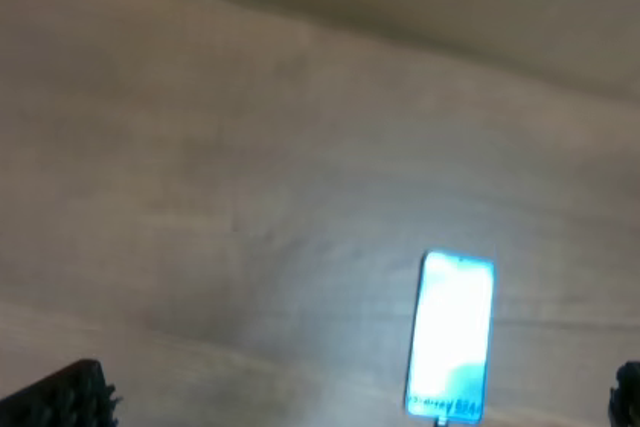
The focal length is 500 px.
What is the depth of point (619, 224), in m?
0.55
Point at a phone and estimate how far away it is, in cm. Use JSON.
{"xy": [454, 305], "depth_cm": 50.0}
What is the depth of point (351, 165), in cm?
53.3
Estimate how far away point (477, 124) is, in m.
0.56
